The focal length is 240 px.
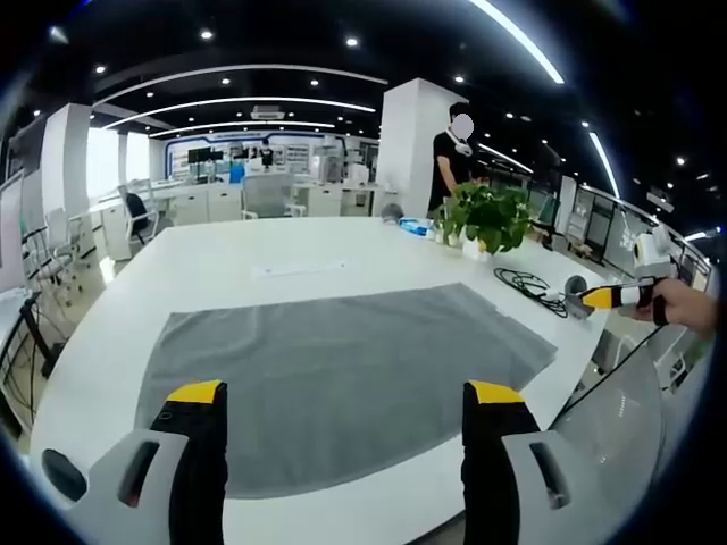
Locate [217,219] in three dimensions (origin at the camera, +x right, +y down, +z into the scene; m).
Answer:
(-1.552, -0.647, 2.349)

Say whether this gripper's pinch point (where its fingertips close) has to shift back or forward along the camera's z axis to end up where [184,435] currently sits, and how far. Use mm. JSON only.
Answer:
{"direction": "back", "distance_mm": 71}

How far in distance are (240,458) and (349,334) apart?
265 mm

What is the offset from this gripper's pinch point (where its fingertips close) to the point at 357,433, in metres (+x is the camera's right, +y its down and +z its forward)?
(0.005, 0.128, 0.111)

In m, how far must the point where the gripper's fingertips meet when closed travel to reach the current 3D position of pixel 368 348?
0.257

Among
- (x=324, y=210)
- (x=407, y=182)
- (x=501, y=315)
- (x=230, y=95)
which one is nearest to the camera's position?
(x=501, y=315)

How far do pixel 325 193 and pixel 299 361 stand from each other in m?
2.694

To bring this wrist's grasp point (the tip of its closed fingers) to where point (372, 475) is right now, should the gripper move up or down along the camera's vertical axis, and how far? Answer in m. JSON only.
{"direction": "down", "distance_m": 0.154}

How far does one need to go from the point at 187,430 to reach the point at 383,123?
4624 mm

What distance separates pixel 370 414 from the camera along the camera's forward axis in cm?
26.0

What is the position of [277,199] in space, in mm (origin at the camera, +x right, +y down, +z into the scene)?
(-829, -833, 2395)

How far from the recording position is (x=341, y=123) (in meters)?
5.648

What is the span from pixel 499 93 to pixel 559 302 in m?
3.982

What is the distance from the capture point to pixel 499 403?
0.080 meters

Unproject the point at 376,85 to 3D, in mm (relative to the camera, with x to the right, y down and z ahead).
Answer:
(410, -3677, 3540)

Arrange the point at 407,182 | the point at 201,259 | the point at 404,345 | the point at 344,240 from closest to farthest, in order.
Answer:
the point at 404,345 < the point at 201,259 < the point at 344,240 < the point at 407,182

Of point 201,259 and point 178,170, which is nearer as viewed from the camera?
point 201,259

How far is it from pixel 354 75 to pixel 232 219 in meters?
3.145

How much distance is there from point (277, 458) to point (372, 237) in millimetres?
828

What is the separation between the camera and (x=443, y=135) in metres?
1.521

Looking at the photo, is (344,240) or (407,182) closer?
(344,240)

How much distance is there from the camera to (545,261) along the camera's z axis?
3.308 ft

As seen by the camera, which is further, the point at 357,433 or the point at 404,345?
the point at 404,345

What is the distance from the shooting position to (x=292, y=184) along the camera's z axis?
2544 millimetres

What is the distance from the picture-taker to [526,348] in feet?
1.271

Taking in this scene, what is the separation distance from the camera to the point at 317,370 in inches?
12.57

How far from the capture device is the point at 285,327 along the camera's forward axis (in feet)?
1.298
